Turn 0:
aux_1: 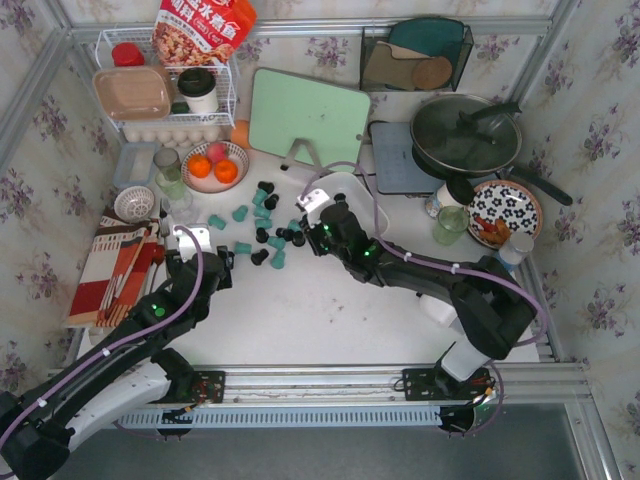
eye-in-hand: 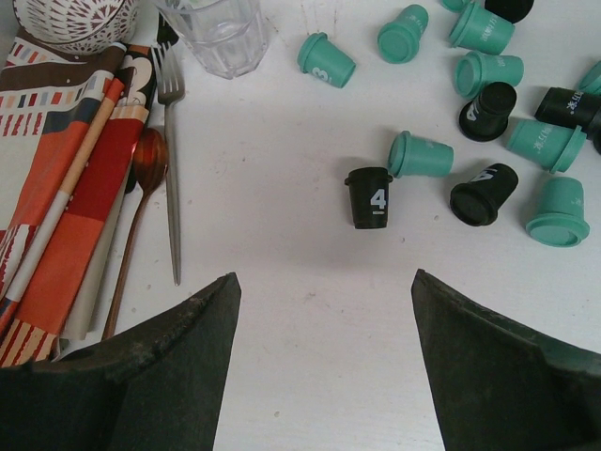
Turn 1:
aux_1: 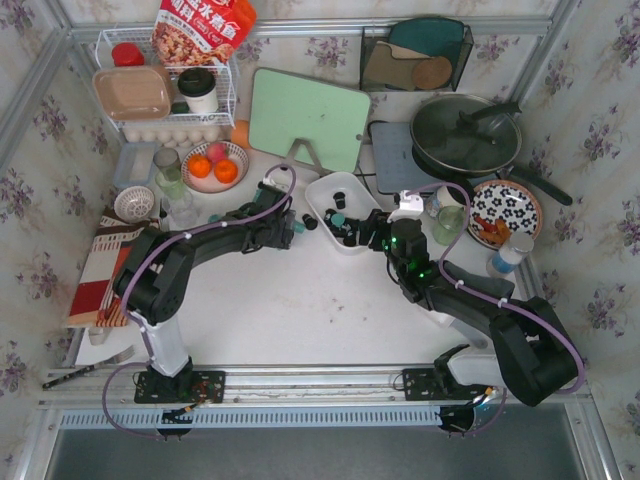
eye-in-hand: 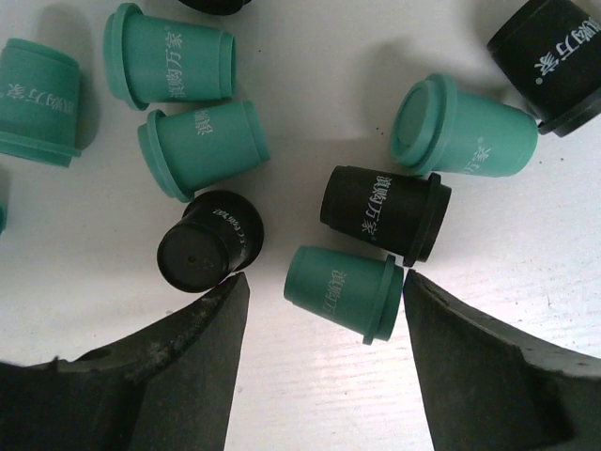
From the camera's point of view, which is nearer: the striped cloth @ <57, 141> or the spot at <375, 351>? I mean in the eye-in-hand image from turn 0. The nearer one is the spot at <375, 351>.
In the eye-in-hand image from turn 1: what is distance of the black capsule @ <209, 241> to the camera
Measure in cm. It's about 12.4 centimetres away.
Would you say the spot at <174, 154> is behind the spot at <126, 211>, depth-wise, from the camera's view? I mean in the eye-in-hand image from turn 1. No.
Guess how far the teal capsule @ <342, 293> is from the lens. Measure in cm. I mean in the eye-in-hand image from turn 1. 13.6 centimetres, roughly.
